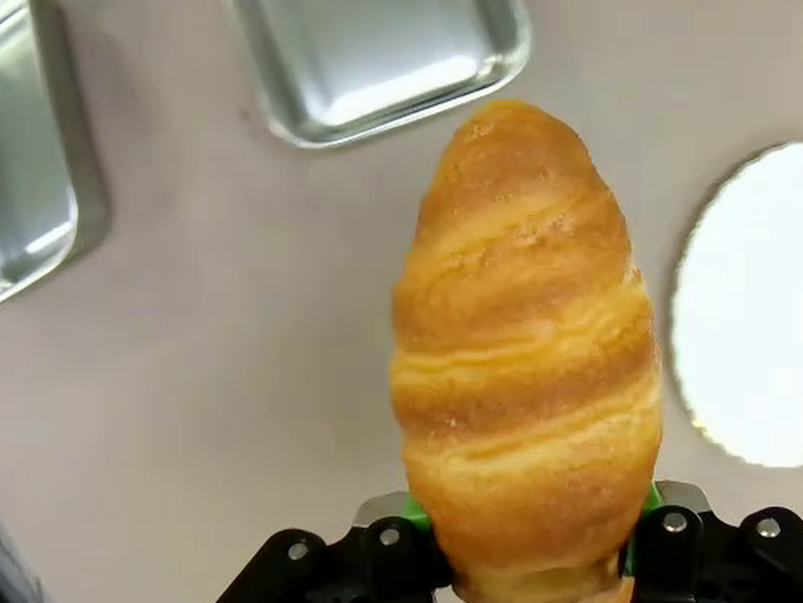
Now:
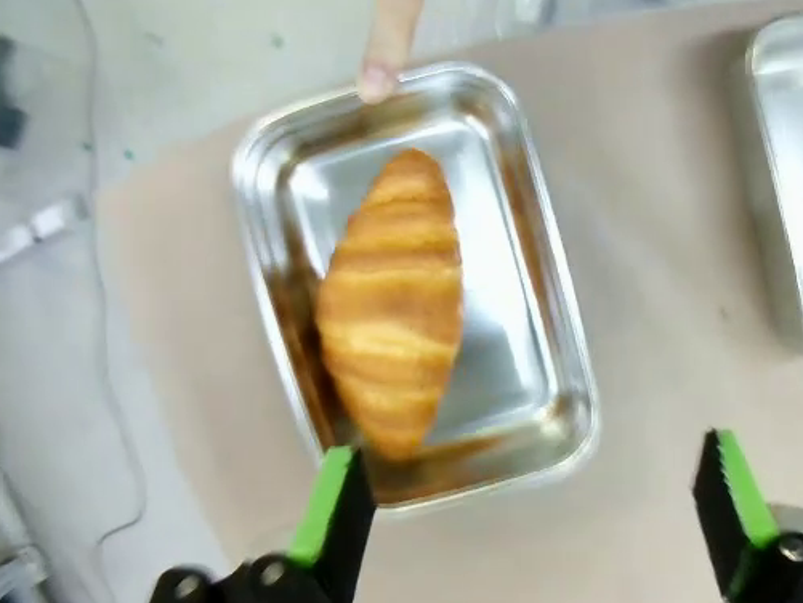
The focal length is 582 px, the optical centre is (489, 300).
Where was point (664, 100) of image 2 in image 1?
out of view
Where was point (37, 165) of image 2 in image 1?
out of view
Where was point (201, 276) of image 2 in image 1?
out of view
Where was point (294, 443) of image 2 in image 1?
out of view
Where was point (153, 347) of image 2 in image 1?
out of view
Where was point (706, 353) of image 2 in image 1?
[235, 157]
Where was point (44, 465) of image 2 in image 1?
out of view
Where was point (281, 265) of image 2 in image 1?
out of view
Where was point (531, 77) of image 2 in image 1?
out of view
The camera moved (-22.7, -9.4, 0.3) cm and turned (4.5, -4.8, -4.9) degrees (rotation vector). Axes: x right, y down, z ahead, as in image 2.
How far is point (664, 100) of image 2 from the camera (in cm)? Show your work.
Same point in image 1: out of view, so can't triangulate
Depth by eye: about 28.6 cm
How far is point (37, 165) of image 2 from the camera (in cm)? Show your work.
Same point in image 1: out of view, so can't triangulate
Depth by eye: about 111.1 cm
